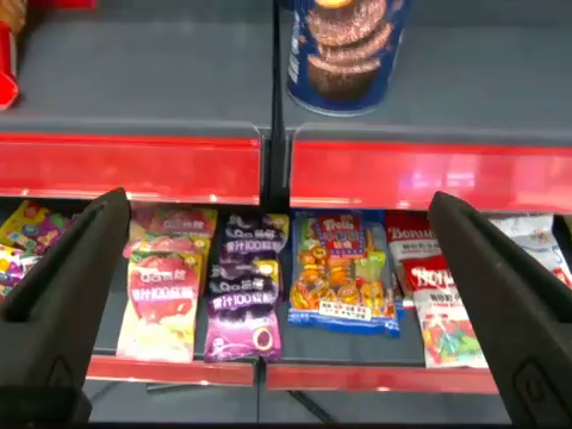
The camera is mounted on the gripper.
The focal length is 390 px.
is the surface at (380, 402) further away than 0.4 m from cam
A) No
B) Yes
B
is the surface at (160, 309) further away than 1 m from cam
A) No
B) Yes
A
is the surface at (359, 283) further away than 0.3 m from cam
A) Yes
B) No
A
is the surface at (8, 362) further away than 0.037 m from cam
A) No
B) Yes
B
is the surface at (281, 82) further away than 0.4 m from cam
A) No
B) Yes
A
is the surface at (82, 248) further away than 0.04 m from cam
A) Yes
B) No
A
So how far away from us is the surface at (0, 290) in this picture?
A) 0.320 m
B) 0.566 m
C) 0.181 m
B
